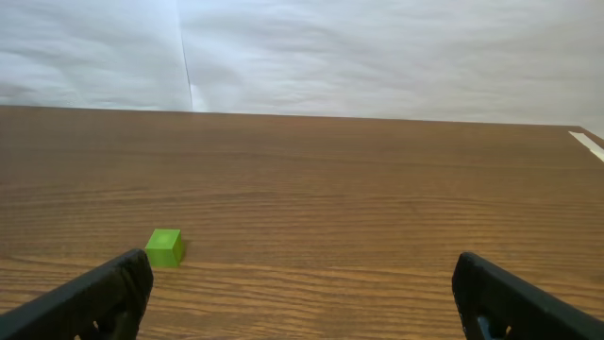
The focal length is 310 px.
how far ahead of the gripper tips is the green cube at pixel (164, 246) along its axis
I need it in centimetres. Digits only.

15.2

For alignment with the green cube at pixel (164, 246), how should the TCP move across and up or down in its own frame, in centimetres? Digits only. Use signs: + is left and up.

[13.4, -12.8]

